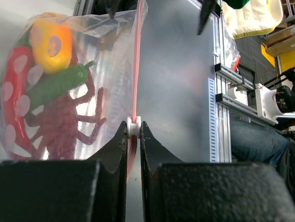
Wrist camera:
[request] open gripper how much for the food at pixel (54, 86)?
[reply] 3.0 cm
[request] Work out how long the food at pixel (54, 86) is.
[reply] 9.0 cm
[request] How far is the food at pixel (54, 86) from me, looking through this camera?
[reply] 27.4 cm
